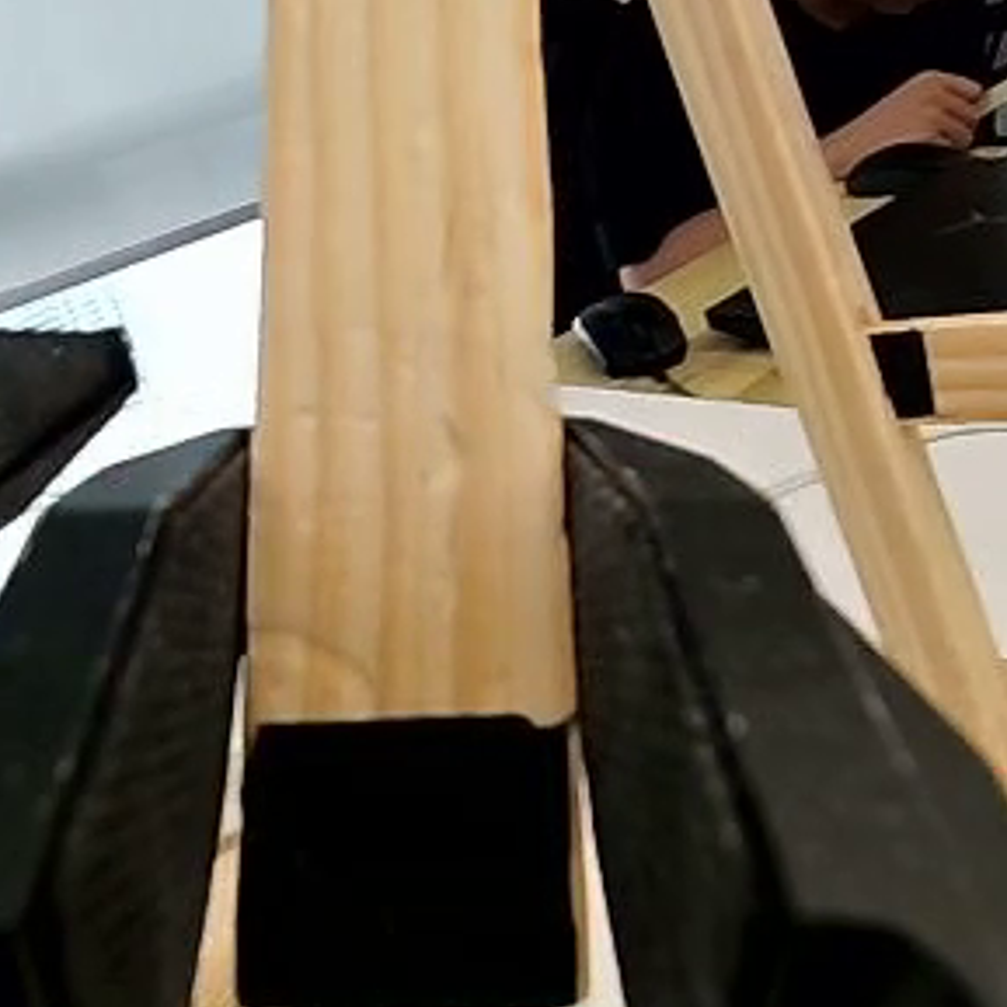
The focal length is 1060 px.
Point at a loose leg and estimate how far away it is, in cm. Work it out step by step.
Pixel: (398, 116)
Opposite edges: (264, 283), (549, 274)
Apparent size = √((549 − 264)² + (283 − 274)²) = 285 px
Physical size ≈ 2.7 cm
Distance = focal length × physical size / apparent size = 1060 × 2.7 / 285 = 10.0 cm
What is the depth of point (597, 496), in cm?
8.5
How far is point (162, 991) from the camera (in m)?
0.067
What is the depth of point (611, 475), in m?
0.084
